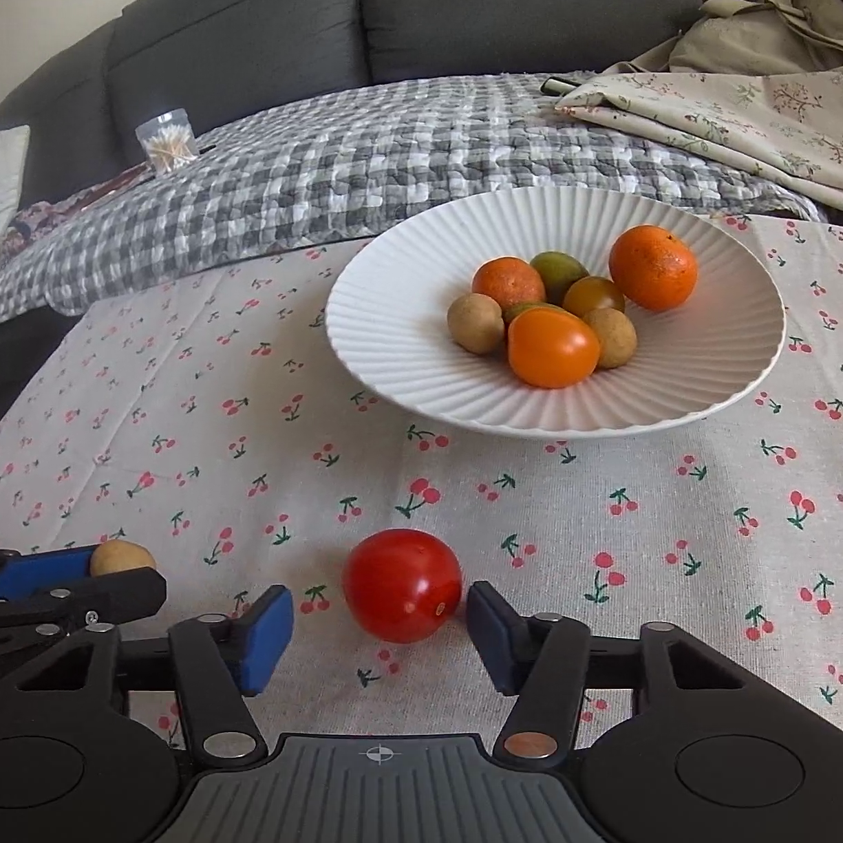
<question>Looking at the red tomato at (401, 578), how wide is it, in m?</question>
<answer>Something like 0.036 meters.</answer>
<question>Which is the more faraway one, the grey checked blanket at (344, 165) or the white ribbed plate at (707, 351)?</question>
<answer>I think the grey checked blanket.</answer>
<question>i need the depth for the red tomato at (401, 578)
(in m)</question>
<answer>The depth is 0.150 meters.</answer>
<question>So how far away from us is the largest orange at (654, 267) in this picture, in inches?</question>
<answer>Roughly 7.5 inches.</answer>
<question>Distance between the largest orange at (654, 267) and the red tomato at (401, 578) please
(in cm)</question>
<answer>Roughly 17.1 centimeters in a straight line.</answer>
